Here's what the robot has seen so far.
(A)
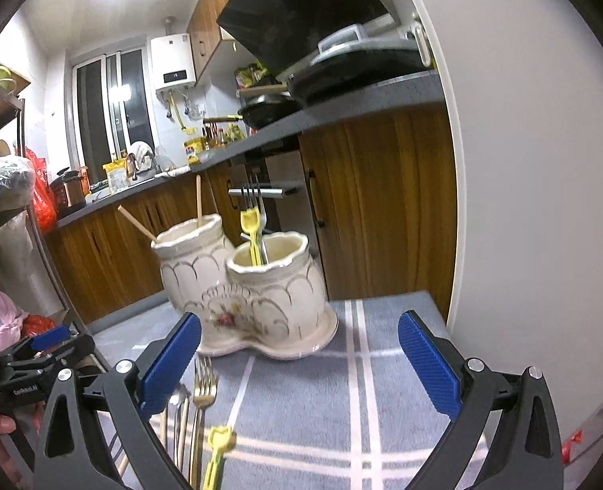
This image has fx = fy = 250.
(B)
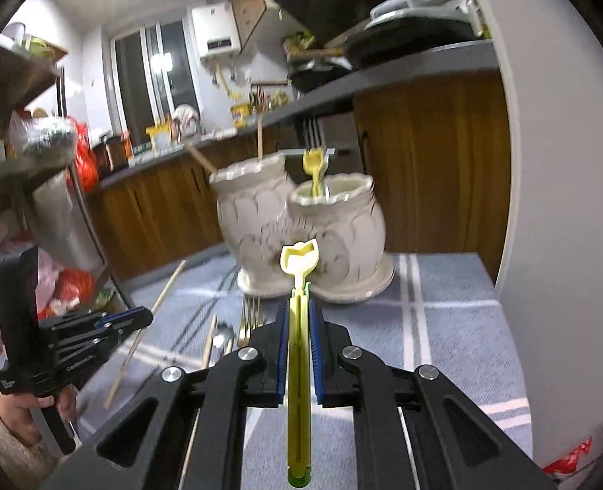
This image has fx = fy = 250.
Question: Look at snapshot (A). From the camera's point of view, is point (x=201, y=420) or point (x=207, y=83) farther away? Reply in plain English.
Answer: Point (x=207, y=83), it's more distant.

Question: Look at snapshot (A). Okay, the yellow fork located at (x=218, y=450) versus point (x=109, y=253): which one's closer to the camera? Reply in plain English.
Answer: It's the yellow fork located at (x=218, y=450).

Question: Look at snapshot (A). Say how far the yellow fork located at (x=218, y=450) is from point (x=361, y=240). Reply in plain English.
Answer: Roughly 0.470 m.

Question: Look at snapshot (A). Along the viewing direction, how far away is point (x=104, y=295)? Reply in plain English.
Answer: 1.178 m.

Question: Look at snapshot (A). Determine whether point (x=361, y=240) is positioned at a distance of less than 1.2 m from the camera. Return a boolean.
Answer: True

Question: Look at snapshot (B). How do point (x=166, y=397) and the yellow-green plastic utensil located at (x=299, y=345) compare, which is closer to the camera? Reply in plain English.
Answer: Should be point (x=166, y=397).

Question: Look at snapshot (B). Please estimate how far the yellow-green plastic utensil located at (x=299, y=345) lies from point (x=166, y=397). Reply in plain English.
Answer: About 0.062 m.

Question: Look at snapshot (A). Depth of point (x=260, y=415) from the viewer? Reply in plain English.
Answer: Around 0.181 m.

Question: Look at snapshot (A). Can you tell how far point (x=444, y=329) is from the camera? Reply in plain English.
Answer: It's roughly 0.230 m from the lens.

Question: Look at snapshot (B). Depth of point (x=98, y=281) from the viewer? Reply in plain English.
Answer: It's about 0.579 m away.

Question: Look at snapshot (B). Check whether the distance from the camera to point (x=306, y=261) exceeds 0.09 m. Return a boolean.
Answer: True

